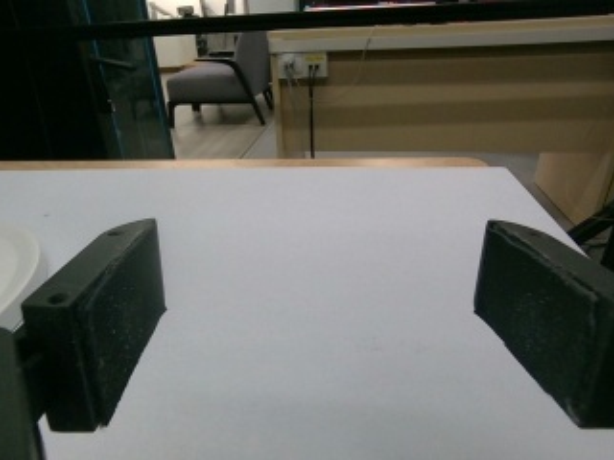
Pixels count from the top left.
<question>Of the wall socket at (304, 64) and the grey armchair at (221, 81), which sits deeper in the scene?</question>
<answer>the grey armchair</answer>
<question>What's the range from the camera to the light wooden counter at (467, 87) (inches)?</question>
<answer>approximately 54.9in</answer>
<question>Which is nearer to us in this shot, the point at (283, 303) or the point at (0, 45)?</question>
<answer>the point at (283, 303)</answer>
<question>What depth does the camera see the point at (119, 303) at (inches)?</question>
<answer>approximately 3.1in</answer>
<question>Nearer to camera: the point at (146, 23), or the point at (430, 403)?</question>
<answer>the point at (430, 403)</answer>
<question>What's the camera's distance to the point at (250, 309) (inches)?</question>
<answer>approximately 8.4in</answer>
